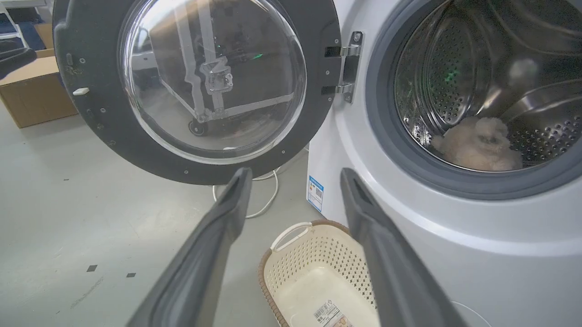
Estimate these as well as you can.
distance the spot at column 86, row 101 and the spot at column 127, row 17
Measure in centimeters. about 14.2cm
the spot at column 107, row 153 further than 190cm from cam nope
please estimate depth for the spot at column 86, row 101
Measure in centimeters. about 32.7cm
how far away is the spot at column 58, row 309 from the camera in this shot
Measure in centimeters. about 49.1cm
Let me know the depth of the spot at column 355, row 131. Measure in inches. about 20.0in
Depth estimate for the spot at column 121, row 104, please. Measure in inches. about 13.7in
